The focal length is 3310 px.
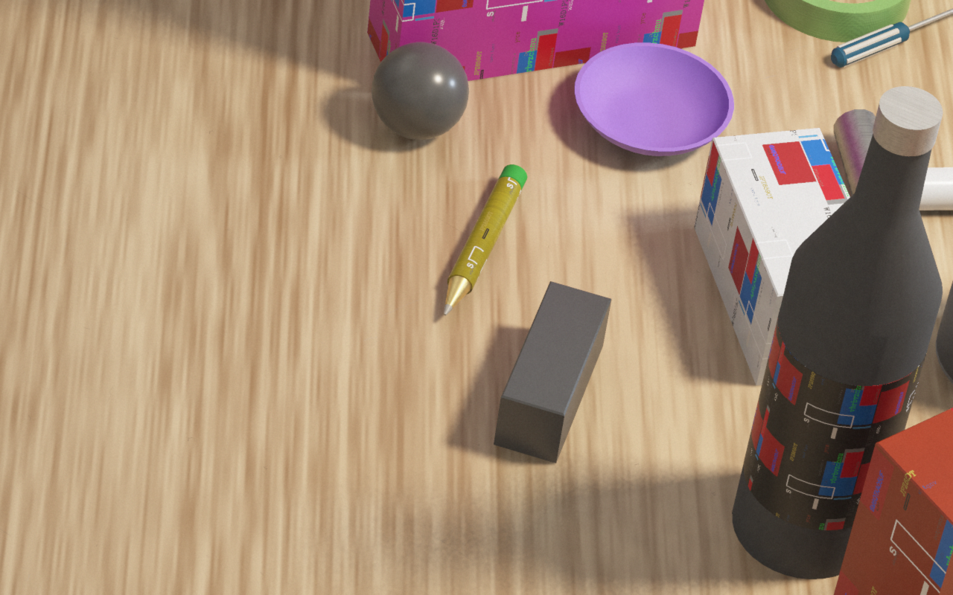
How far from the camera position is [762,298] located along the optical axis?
1.80 metres

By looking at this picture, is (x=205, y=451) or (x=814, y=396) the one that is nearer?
(x=814, y=396)

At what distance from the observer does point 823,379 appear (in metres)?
1.63

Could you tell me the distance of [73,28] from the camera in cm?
197.9

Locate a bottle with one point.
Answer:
(843,352)

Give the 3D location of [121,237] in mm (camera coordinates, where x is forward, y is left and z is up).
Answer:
(1861, 199, 34)

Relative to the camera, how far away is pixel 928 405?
1.83m

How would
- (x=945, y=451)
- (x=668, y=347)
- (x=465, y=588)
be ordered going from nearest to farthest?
(x=945, y=451) < (x=465, y=588) < (x=668, y=347)

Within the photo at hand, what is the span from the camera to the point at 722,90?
1.97 metres

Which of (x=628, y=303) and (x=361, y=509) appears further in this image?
(x=628, y=303)

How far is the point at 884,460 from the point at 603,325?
0.29 m

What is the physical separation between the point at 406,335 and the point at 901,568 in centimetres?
36.7

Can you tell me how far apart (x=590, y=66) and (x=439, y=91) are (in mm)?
113

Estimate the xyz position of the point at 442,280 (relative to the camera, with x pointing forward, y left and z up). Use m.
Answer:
(1.863, 0.019, 0.010)

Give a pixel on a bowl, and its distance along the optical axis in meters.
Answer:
[654, 98], 1.981 meters

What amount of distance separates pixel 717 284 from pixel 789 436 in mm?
224

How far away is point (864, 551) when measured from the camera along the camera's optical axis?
159.7cm

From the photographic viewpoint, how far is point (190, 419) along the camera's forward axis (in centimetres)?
177.1

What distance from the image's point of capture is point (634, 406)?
5.937 ft
